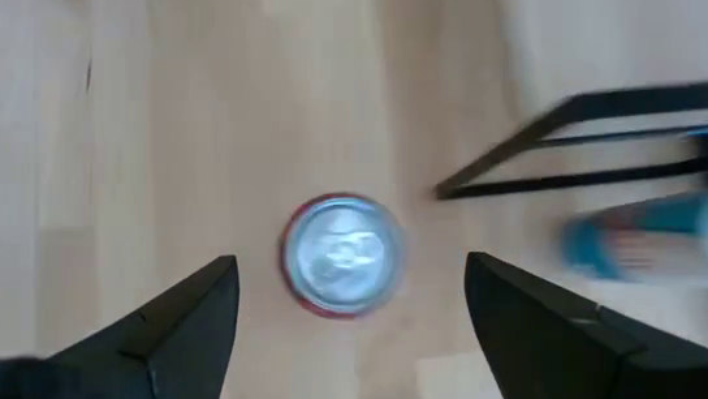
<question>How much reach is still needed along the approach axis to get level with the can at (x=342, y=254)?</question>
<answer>Approximately 3.6 in.</answer>
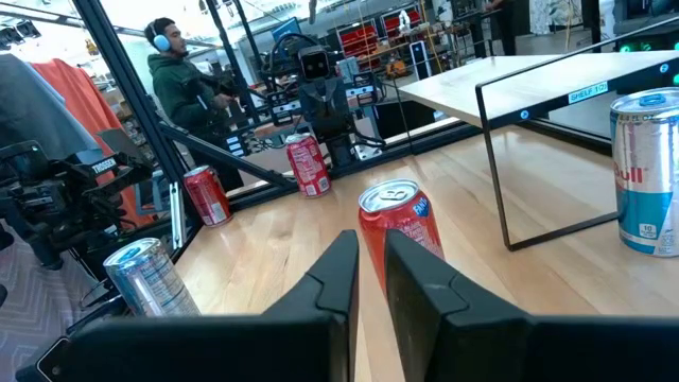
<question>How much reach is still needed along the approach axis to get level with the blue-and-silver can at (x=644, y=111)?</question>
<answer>Approximately 6.6 in.</answer>
